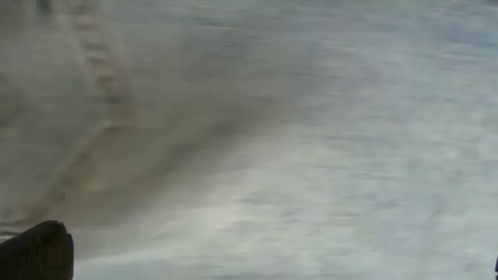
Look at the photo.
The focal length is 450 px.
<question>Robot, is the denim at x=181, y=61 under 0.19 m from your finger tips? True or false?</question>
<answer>true</answer>
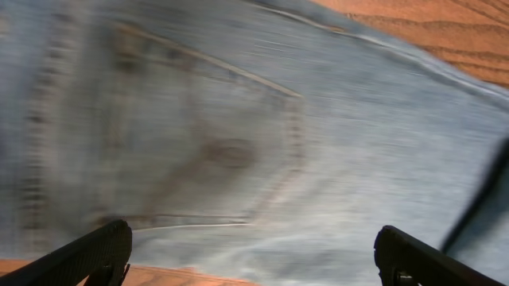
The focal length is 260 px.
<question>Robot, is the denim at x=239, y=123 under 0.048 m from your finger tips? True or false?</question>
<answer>false</answer>
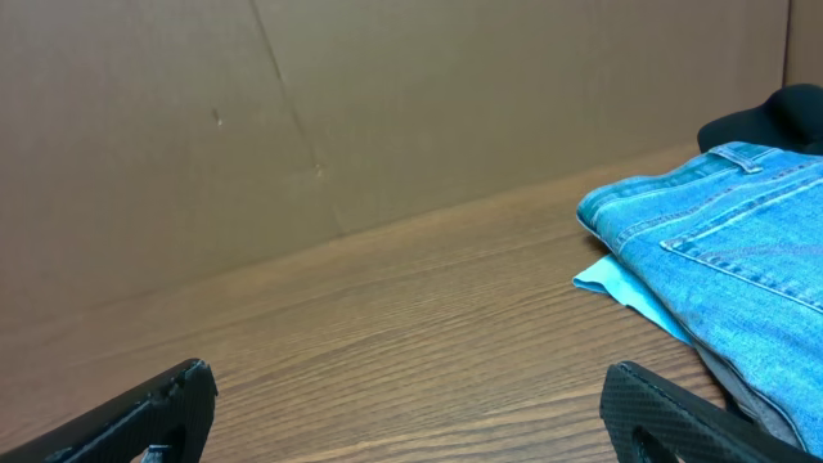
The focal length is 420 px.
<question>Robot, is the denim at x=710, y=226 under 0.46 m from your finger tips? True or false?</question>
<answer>true</answer>
